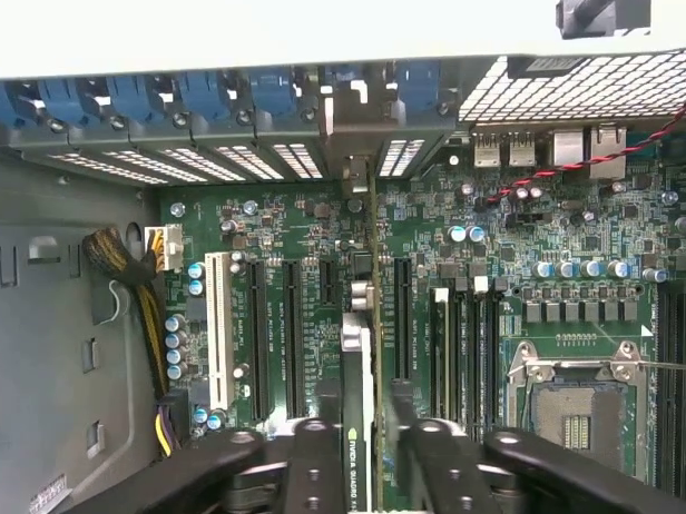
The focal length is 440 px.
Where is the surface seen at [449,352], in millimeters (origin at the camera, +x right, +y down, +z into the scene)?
(59, 53, 242)

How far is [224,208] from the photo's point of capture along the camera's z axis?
0.25m

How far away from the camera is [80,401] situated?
187 mm

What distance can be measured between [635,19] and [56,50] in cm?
12.5

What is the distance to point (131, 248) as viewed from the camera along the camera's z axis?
233mm

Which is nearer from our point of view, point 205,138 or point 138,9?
point 138,9

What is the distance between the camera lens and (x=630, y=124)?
0.21 meters

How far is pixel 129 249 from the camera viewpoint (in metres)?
0.23

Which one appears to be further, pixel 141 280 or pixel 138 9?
pixel 141 280

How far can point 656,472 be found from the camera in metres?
0.24

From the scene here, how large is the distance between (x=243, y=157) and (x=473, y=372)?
168 mm

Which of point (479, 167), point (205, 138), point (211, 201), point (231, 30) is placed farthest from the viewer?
point (211, 201)

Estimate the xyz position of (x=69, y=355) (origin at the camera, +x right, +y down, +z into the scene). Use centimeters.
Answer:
(-11.4, 4.1, 18.0)

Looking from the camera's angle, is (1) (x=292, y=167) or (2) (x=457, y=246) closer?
(1) (x=292, y=167)

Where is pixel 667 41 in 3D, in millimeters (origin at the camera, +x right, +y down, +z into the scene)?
(69, -46, 92)

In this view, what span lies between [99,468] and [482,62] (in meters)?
0.23

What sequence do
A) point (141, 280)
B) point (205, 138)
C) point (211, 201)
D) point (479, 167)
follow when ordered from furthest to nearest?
point (211, 201) > point (479, 167) > point (141, 280) > point (205, 138)

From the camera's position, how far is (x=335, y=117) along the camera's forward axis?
13.3 centimetres

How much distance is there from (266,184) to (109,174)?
8.2 centimetres

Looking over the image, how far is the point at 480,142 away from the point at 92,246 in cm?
18.8

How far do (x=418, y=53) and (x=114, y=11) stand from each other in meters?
0.07

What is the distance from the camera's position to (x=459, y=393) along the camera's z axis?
0.24 m

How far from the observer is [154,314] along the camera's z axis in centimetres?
23.9
